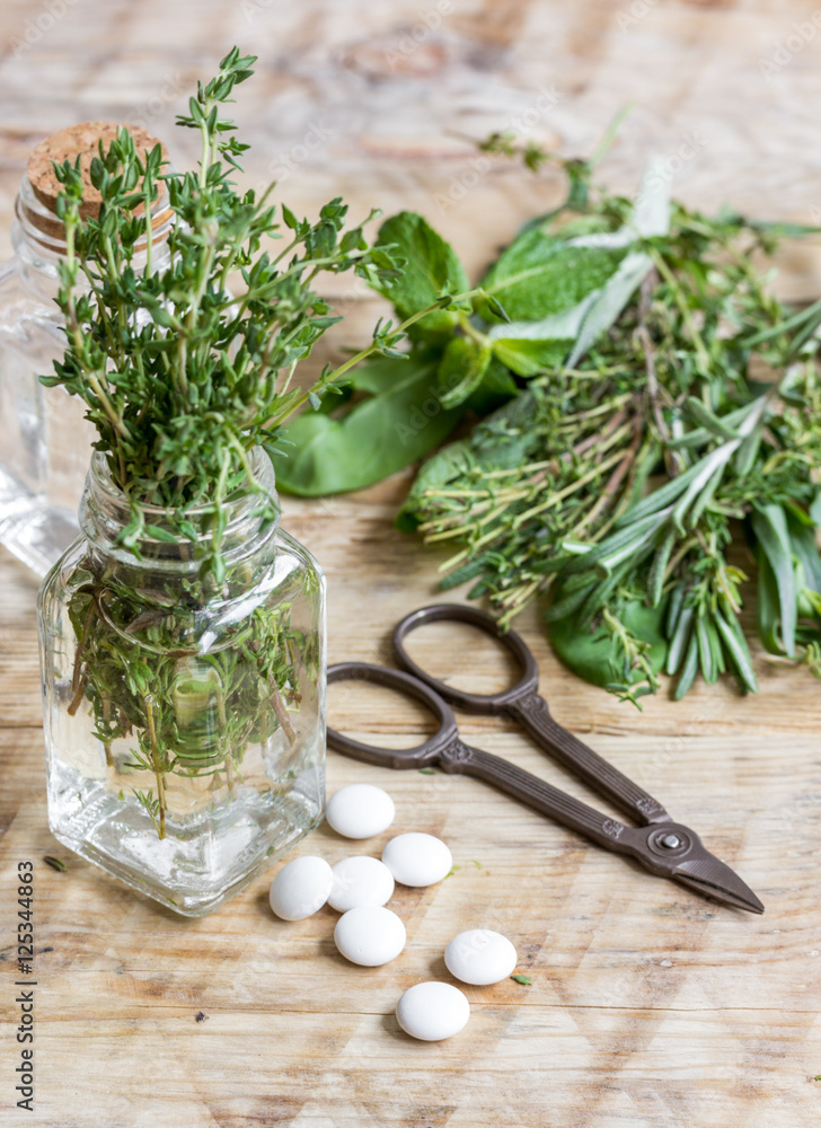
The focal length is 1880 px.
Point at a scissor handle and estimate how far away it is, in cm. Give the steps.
Position in the image: (475, 761)
Opposite edges: (328, 680), (639, 854)
Size in the image = √((639 - 328)² + (854 - 680)²) = 356 px
Real size ≈ 9.0 cm
Distance = focal length · real size / size in the image = 1880 · 9.0 / 356 = 47.5 cm
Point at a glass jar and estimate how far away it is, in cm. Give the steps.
Position in the image: (184, 695)
Opposite edges: (187, 915), (191, 516)
Size in the image = √((191 - 187)² + (915 - 516)²) = 399 px
Real size ≈ 9.0 cm
Distance = focal length · real size / size in the image = 1880 · 9.0 / 399 = 42.4 cm
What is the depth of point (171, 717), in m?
0.41
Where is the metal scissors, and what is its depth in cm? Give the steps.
Position in the image: (558, 742)
Opposite edges: (338, 664), (761, 905)
Size in the image = √((761 - 338)² + (905 - 664)²) = 487 px
Real size ≈ 12.3 cm
Distance = focal length · real size / size in the image = 1880 · 12.3 / 487 = 47.5 cm
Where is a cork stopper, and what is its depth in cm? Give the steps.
Position in the image: (87, 152)
Opposite edges: (24, 208), (156, 138)
Size in the image = √((156 - 24)² + (208 - 138)²) = 149 px
Real size ≈ 3.8 cm
Distance = focal length · real size / size in the image = 1880 · 3.8 / 149 = 47.9 cm
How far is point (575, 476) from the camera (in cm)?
52.6
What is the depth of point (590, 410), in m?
0.55
